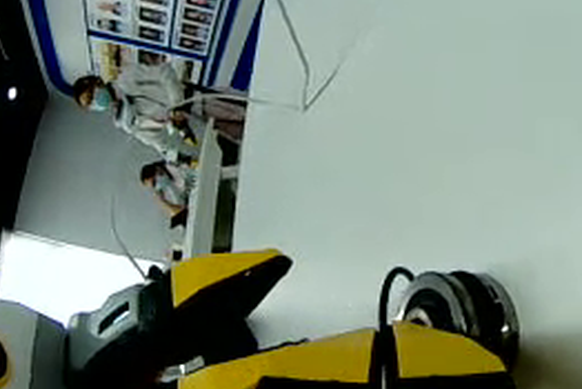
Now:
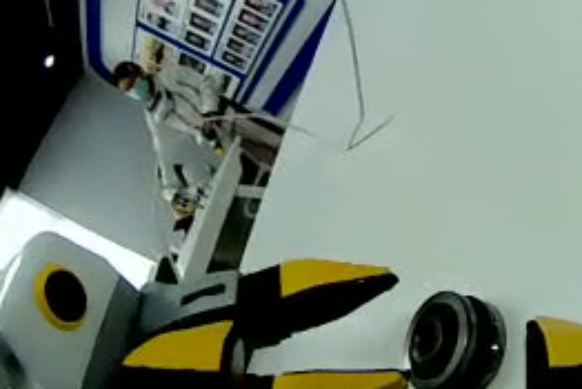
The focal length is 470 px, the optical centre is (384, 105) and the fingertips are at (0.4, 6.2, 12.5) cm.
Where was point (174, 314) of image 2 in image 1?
[95, 345]
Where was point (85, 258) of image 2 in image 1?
out of view
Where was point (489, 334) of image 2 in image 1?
[494, 316]
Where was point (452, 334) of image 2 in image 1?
[448, 319]
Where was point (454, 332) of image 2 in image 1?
[448, 317]
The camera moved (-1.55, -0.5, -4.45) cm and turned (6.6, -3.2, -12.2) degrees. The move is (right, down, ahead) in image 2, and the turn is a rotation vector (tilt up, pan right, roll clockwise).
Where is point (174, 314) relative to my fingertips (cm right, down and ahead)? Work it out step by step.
Match in image 1: (95, 345)
Lens distortion: too large to triangulate
Depth: about 18.4 cm
Right of the camera: about -9.6 cm
Down from the camera: about 9.5 cm
Offset = (right, down, depth) - fingertips = (-9.6, 9.5, 18.4) - (0.4, 6.2, 12.5) = (-10.0, 3.3, 5.9) cm
Between the fingers? no
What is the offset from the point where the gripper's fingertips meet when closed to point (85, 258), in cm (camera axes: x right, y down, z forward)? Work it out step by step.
Match in image 1: out of view, so can't triangulate
Depth: about 17.1 cm
Right of the camera: about -13.4 cm
Down from the camera: about 6.9 cm
Offset = (right, down, depth) - fingertips = (-13.4, 6.9, 17.1) - (0.4, 6.2, 12.5) = (-13.8, 0.7, 4.6) cm
Between the fingers? no
